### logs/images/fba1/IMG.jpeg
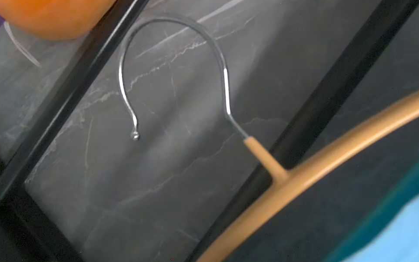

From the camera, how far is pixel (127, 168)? 24.1 cm.
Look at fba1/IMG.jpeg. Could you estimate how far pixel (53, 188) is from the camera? 25.2 cm.
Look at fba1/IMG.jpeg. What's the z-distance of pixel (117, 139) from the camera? 24.4 cm.
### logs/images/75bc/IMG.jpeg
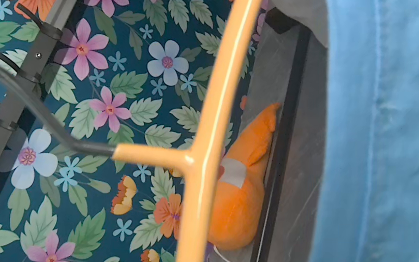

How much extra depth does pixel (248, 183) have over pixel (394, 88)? 42.3 cm.
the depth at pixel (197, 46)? 71.1 cm.
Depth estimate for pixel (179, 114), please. 67.2 cm.
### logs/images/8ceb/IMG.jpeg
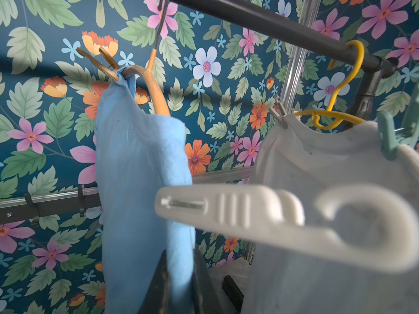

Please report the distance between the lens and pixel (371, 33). 53.3 cm.
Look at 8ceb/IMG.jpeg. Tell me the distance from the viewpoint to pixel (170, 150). 9.8 cm.
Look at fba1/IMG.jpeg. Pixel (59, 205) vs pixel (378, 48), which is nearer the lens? Pixel (378, 48).
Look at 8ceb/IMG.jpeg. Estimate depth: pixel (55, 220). 34.1 cm.
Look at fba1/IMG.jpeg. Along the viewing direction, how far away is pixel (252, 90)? 22.7 cm.
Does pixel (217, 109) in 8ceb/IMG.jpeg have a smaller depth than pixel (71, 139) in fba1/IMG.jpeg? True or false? False.
